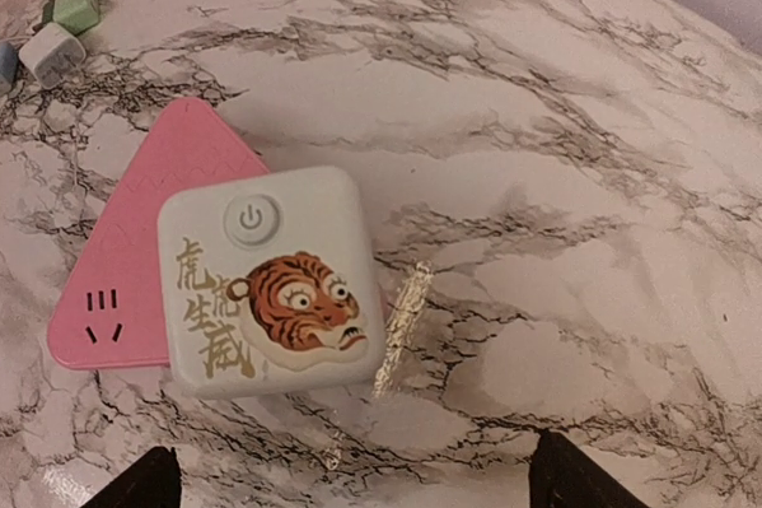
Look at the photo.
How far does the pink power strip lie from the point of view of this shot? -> 6.4 in
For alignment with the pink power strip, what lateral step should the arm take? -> Left by 3.9 in
